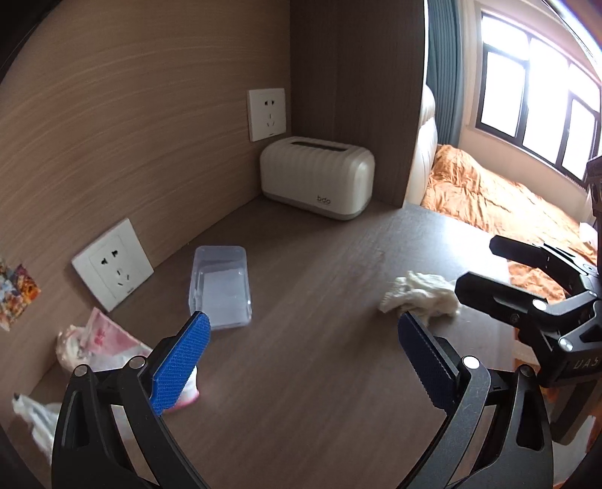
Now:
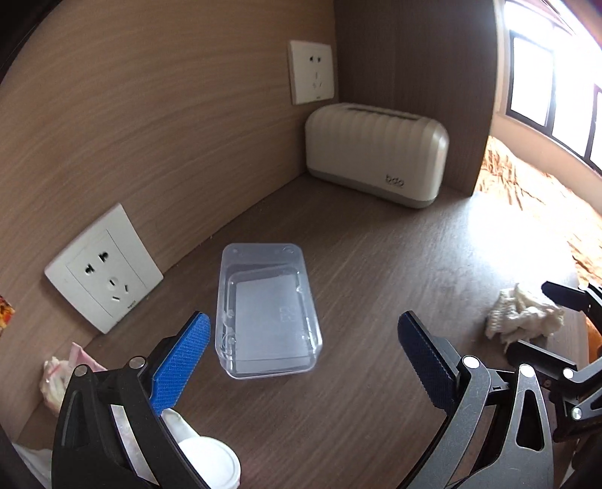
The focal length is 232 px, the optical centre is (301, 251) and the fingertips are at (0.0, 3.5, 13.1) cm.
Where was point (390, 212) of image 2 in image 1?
[321, 223]
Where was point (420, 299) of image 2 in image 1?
[330, 285]
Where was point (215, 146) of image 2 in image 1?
[192, 178]
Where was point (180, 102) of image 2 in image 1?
[167, 147]
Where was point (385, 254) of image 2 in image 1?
[309, 254]
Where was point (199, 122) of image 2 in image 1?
[181, 161]
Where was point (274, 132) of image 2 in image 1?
[235, 165]
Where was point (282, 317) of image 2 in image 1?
[232, 294]
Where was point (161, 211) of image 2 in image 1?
[154, 223]
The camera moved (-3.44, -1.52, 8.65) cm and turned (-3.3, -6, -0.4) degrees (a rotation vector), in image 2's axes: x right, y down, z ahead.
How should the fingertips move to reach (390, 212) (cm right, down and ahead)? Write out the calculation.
Same point in image 1: (321, 223)
Lens distortion: too large to triangulate
Estimated depth: about 23.8 cm
Right of the camera: about 9.8 cm
Down from the camera: about -4.3 cm
Offset = (right, down, depth) - fingertips = (9.8, -4.3, 23.8) - (0.0, 3.5, 13.1) = (9.8, -7.8, 10.7) cm
Between the fingers? no
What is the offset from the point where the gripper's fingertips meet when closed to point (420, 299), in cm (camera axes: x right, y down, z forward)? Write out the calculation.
Same point in image 1: (330, 285)
Lens distortion: too large to triangulate
Estimated depth: about 15.8 cm
Right of the camera: about 9.1 cm
Down from the camera: about 3.7 cm
Offset = (right, down, depth) - fingertips = (9.1, 3.7, 15.8) - (0.0, 3.5, 13.1) = (9.1, 0.2, 2.7) cm
Between the fingers? no
